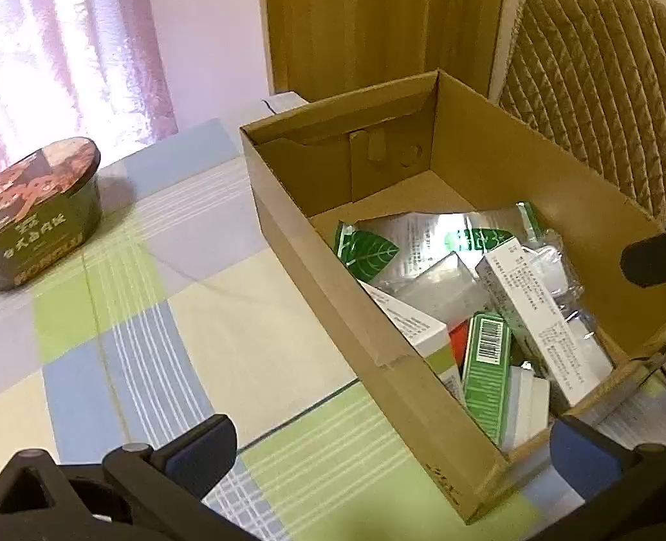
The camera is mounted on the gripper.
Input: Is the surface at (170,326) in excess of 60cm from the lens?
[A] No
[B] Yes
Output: A
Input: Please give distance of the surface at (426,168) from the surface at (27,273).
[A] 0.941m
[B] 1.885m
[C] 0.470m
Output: C
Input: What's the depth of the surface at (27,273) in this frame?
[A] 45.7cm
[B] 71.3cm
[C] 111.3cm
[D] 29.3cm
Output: A
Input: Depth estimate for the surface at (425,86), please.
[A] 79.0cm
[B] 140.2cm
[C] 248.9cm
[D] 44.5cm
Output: D
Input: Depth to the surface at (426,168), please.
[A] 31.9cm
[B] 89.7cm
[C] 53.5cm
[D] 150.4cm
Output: C
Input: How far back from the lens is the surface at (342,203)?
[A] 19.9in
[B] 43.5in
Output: A
